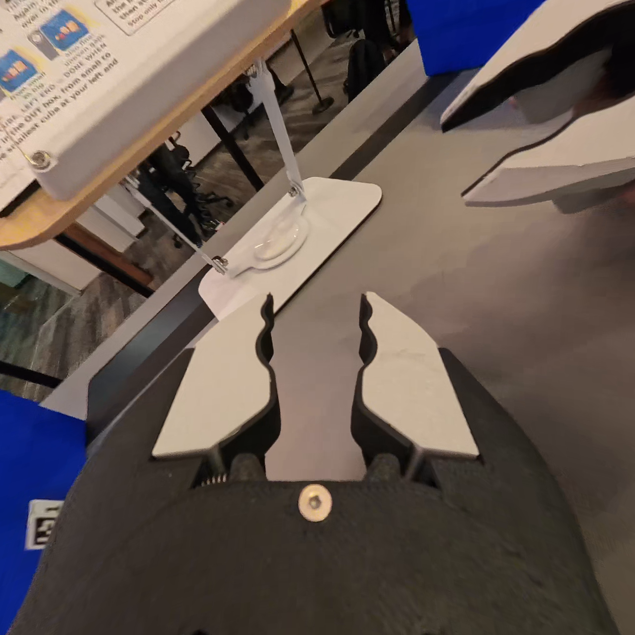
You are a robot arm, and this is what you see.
Operator: Tell me if point (118,33) is nearer to the camera than 8 cm. Answer yes or no.
Robot: no
Operator: Could you work out the distance between point (195,407) and point (542,247) in cm?
Robot: 21.9 cm
Operator: Next, the distance between point (118,33) and point (127,420). Give it in cm.
Robot: 25.5 cm
Operator: Estimate the distance that separates point (69,386) and point (141,136). Give it in cm.
Robot: 39.6 cm
